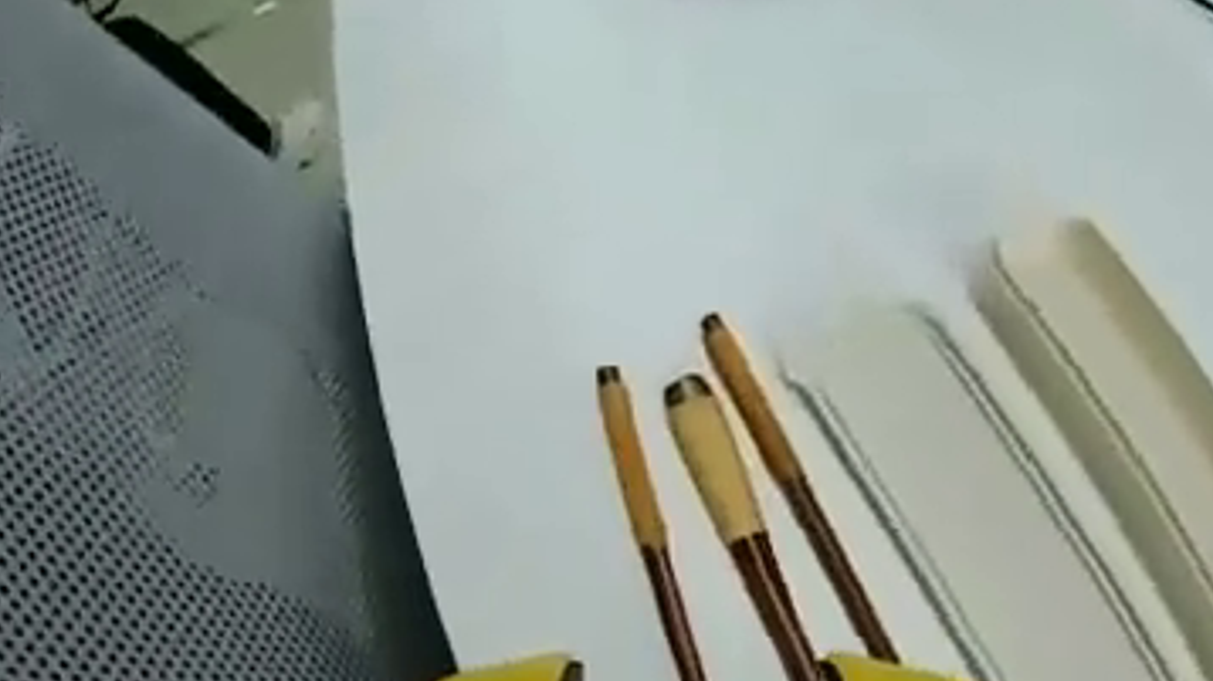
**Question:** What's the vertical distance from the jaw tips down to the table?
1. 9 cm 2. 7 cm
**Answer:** 2

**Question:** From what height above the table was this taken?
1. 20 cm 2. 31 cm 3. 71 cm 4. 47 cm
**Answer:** 1

